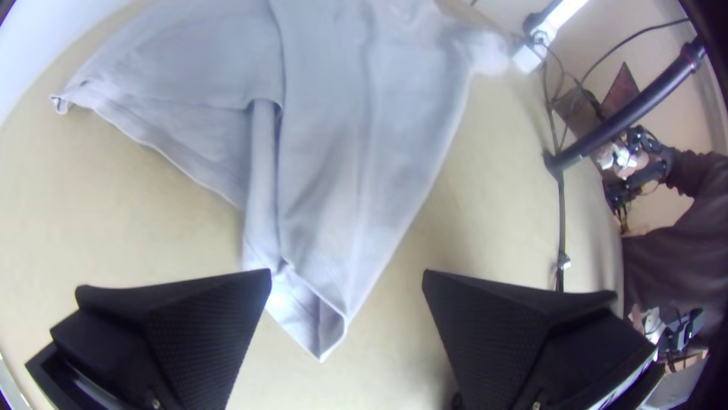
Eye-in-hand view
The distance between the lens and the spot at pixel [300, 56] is 22.4 cm.
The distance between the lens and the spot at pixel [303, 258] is 16.2 cm.
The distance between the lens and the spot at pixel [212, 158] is 16.8 cm.
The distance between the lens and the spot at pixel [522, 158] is 28.3 cm.
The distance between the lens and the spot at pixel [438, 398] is 14.9 cm.
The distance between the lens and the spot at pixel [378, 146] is 21.3 cm.
